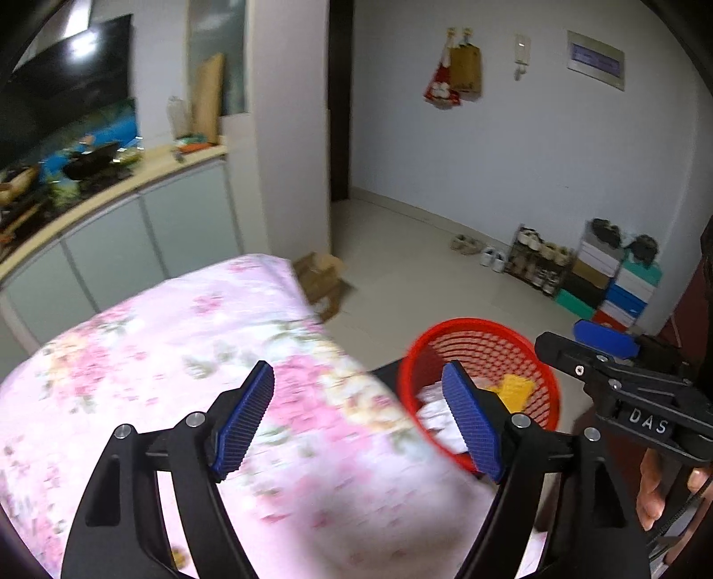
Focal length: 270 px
What's the depth of the table located at x=178, y=348 in this frame?
A. 56 cm
B. 116 cm
C. 27 cm
D. 237 cm
Answer: C
Do you think point x=141, y=311 or point x=432, y=91 is closer to the camera?
A. point x=432, y=91
B. point x=141, y=311
Answer: B
How far is point x=394, y=192 from where the picture was taken?
A. 998 cm
B. 466 cm
C. 218 cm
Answer: C
How far away does point x=485, y=360 sit from the point where this was shot?
A. 25 cm
B. 17 cm
C. 37 cm
Answer: C
need distance the table located at x=178, y=348 to point x=141, y=311
A. 11 cm
B. 8 cm
Answer: A
